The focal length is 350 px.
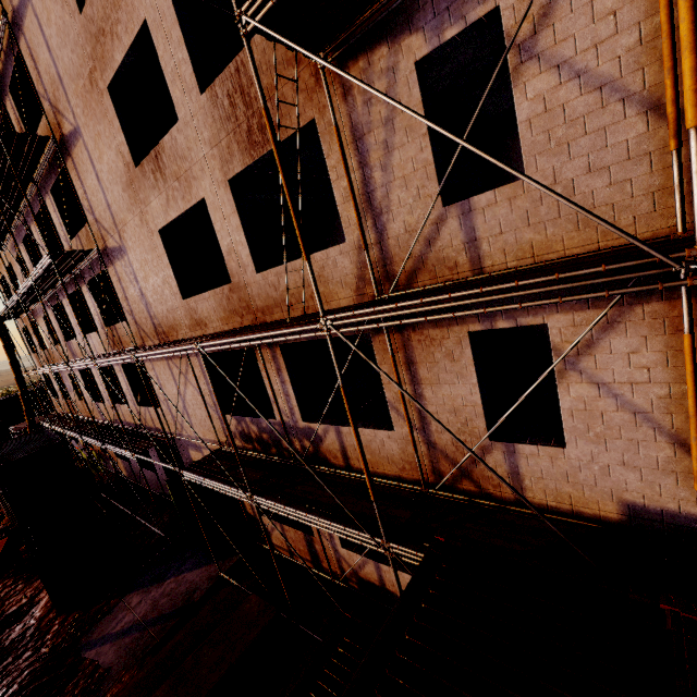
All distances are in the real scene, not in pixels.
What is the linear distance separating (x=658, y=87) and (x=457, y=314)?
311 centimetres

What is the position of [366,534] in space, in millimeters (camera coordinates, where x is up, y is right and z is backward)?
(-3343, 323, -6273)

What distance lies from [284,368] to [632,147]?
7.56m

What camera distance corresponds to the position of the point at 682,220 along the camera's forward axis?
145 inches

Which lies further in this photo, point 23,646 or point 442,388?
point 23,646

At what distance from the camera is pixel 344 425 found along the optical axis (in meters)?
8.41

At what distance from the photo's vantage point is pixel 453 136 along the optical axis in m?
3.33

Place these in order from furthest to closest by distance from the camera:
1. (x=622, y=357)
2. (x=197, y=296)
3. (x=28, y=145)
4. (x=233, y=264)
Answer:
(x=28, y=145), (x=197, y=296), (x=233, y=264), (x=622, y=357)

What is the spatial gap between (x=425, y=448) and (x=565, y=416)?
106 inches

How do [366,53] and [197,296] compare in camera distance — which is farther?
[197,296]

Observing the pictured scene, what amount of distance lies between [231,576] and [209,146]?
13.2 meters

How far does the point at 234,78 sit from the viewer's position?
7012 mm

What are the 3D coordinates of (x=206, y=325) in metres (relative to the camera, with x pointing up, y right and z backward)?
(0.72, -4.36, -10.70)

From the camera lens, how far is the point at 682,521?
475 centimetres

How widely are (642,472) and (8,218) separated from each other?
26954 mm

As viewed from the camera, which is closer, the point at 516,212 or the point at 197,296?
the point at 516,212

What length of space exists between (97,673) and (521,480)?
42.3 feet

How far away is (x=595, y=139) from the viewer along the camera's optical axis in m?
4.07

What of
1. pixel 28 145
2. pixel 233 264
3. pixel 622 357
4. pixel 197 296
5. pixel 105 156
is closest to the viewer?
pixel 622 357

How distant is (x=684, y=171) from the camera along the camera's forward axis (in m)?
3.73

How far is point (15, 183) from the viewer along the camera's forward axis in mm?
14984

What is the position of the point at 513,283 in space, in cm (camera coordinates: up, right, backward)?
(64, 164, -347)

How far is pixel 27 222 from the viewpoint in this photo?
18438mm
